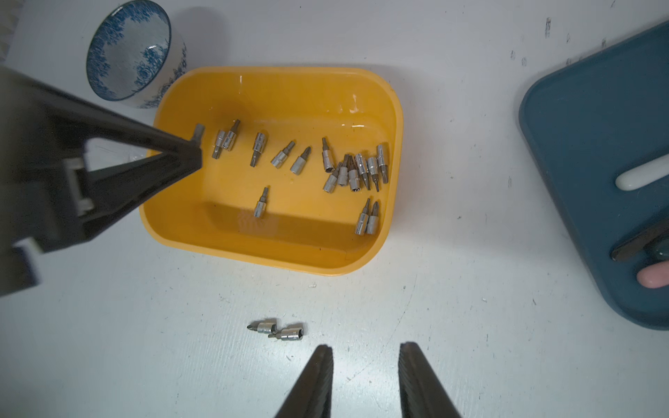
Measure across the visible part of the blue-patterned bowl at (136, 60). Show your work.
True size ≈ 12.2 cm
Edge pixels: (101, 97), (168, 17)
Size in the image = sqrt((168 - 101)^2 + (97 - 17)^2) = 104 px
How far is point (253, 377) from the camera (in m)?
0.25
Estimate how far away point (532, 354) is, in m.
0.21
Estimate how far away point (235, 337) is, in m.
0.26
